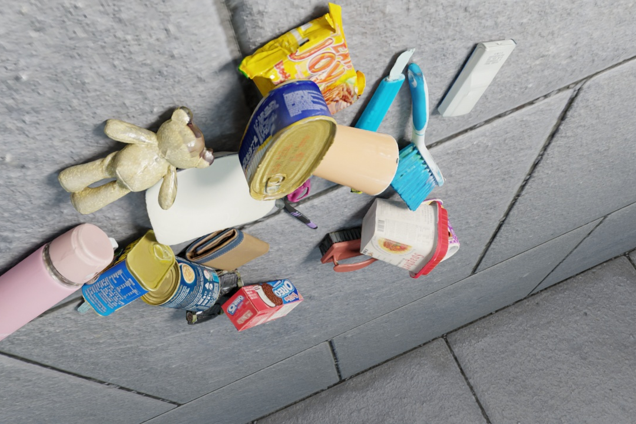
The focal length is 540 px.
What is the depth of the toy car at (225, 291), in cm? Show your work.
Edge pixels: (236, 270), (194, 324)
Actual span across the view ~ 12.0 cm
Apparent span = sqrt((236 - 194)**2 + (324 - 270)**2) = 68 px
Distance from the camera = focal length * actual span / apparent span = 540 * 12.0 / 68 = 95.3 cm
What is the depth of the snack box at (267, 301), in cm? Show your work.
Edge pixels: (224, 313), (296, 289)
Actual span across the view ~ 13.9 cm
Apparent span = sqrt((296 - 224)**2 + (313 - 289)**2) = 76 px
Distance from the camera = focal length * actual span / apparent span = 540 * 13.9 / 76 = 98.8 cm
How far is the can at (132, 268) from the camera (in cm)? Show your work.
Edge pixels: (81, 313), (159, 243)
Actual span across the view ~ 13.4 cm
Apparent span = sqrt((159 - 81)**2 + (313 - 243)**2) = 105 px
Distance from the camera = focal length * actual span / apparent span = 540 * 13.4 / 105 = 68.9 cm
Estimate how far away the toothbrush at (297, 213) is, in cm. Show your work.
Edge pixels: (278, 199), (314, 229)
Actual span across the view ~ 7.2 cm
Apparent span = sqrt((314 - 278)**2 + (229 - 199)**2) = 47 px
Distance from the camera = focal length * actual span / apparent span = 540 * 7.2 / 47 = 82.7 cm
